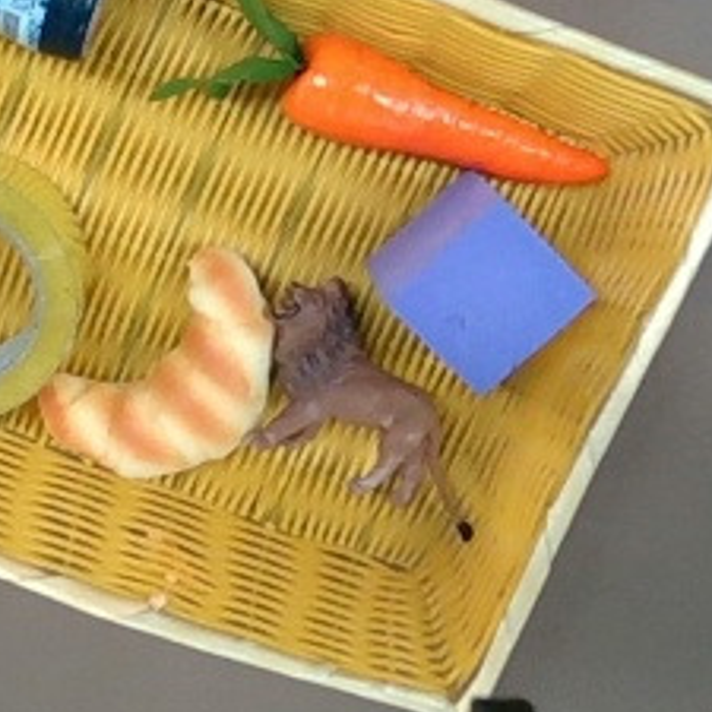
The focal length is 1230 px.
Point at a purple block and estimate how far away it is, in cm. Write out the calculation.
Location: (479, 283)
Edges: (415, 222), (538, 345)
Size in the image = sqrt((538 - 415)**2 + (345 - 222)**2) = 174 px
Real size ~ 7.2 cm
Depth = focal length * real size / size in the image = 1230 * 7.2 / 174 = 50.9 cm
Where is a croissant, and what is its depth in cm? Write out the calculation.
Location: (175, 419)
Edges: (92, 457), (265, 308)
Size in the image = sqrt((265 - 92)**2 + (457 - 308)**2) = 228 px
Real size ~ 10.1 cm
Depth = focal length * real size / size in the image = 1230 * 10.1 / 228 = 54.5 cm
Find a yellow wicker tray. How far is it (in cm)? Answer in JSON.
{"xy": [251, 558], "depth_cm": 55.9}
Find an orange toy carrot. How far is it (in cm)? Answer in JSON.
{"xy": [352, 93], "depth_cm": 49.3}
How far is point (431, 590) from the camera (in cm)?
56.1
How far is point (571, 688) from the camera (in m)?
0.59
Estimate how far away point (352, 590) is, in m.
0.56
